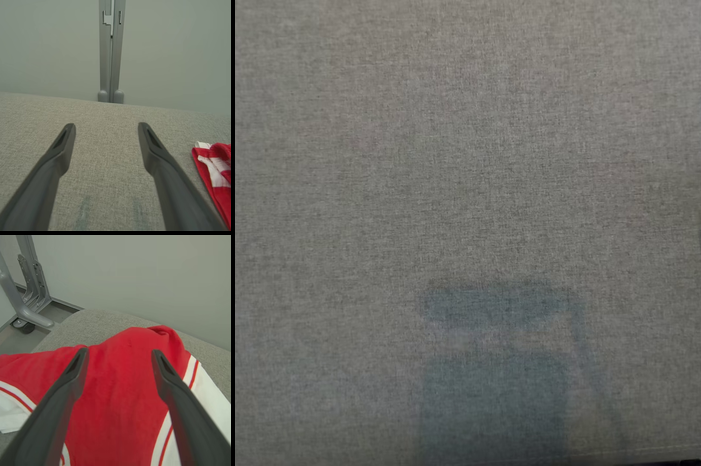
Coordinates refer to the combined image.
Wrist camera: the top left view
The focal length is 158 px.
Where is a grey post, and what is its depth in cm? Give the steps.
Location: (111, 48)
Edges: (99, 51), (121, 51)
Span in the image = 121 - 99 = 22 px
Real span ≈ 7.0 cm
Depth = focal length · real span / span in the image = 158 · 7.0 / 22 = 50.3 cm
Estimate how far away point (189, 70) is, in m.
0.497
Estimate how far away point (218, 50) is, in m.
0.446
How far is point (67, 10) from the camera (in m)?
0.447
